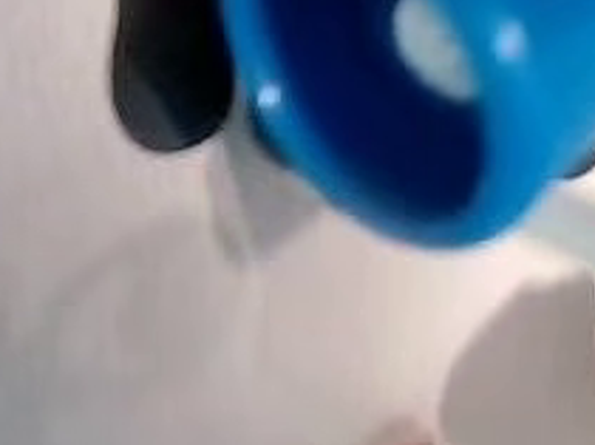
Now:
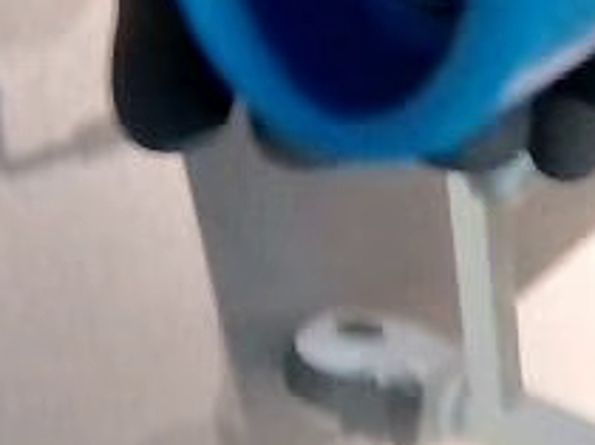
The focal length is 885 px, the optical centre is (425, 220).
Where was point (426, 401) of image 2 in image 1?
hidden
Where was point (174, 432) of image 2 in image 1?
[173, 206]
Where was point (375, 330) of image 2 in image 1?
hidden
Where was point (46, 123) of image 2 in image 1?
out of view
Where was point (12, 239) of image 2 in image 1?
out of view
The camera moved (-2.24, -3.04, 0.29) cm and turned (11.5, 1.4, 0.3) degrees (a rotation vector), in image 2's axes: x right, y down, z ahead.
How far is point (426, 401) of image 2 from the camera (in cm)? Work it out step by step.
Same point in image 1: hidden, so can't triangulate
Depth by eye ≈ 62.4 cm
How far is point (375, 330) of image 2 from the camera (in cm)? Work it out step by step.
Same point in image 1: hidden, so can't triangulate
Depth by eye ≈ 69.7 cm
